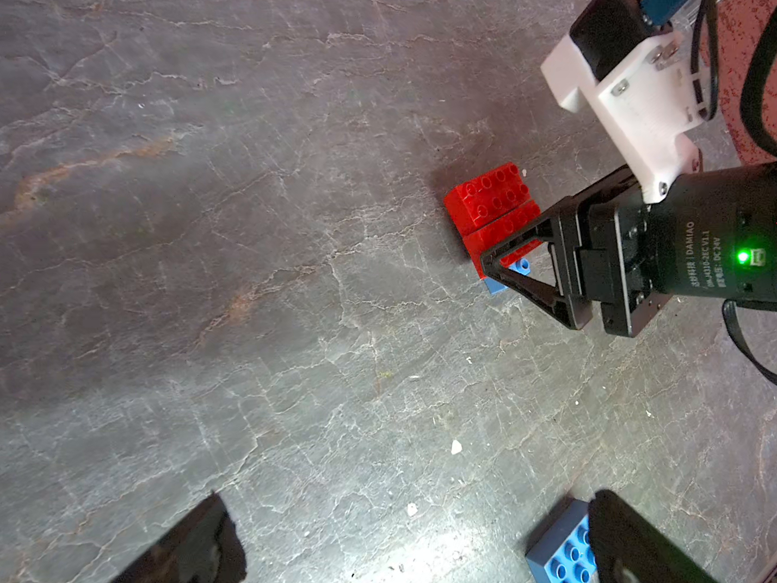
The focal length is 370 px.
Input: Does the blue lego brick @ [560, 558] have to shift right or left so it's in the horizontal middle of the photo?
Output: Left
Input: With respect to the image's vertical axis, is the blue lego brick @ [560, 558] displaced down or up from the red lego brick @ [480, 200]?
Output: Down
